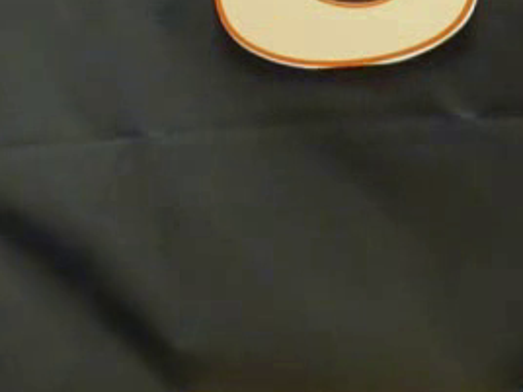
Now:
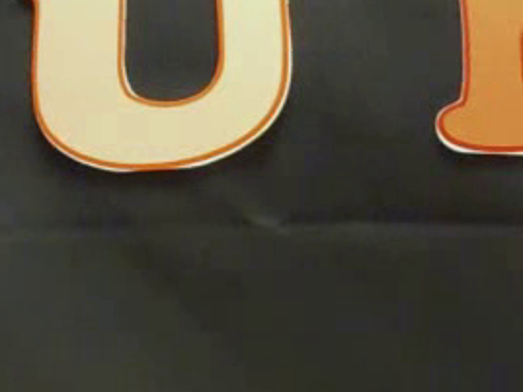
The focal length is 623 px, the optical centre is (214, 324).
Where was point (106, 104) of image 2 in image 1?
[295, 6]
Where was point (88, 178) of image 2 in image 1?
[279, 77]
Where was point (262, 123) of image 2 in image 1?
[457, 22]
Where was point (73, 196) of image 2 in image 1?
[263, 95]
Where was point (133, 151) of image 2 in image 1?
[327, 49]
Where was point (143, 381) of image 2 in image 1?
[347, 278]
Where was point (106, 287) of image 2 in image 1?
[308, 184]
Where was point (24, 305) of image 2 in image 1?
[223, 204]
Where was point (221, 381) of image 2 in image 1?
[426, 277]
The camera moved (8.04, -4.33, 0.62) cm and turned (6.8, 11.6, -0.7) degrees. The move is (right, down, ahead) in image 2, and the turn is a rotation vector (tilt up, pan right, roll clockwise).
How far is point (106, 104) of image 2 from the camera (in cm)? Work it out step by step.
Same point in image 1: (295, 6)
Lens distortion: too large to triangulate
Estimated depth ≈ 61.5 cm
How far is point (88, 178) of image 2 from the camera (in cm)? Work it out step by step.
Same point in image 1: (279, 77)
Lens distortion: too large to triangulate
Estimated depth ≈ 62.0 cm
